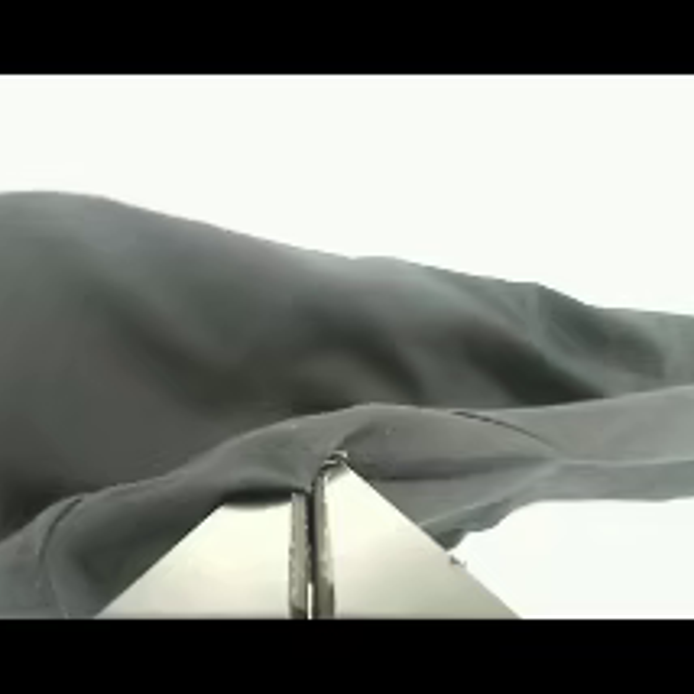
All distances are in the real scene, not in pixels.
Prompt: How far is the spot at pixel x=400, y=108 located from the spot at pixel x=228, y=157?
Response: 11.2 cm

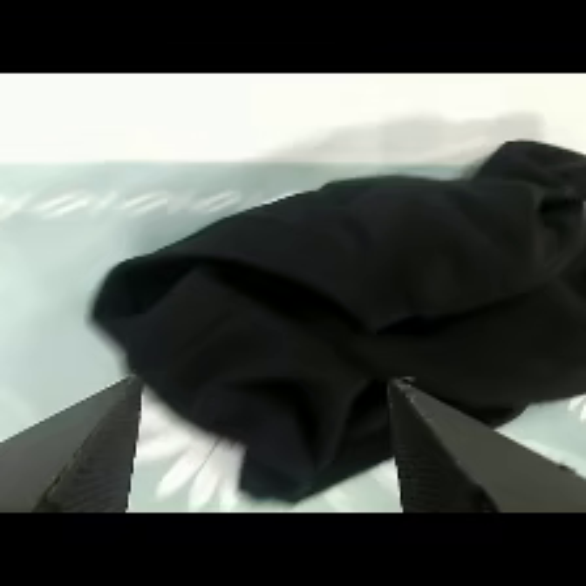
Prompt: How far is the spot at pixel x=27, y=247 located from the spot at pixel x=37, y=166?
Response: 3.4 cm

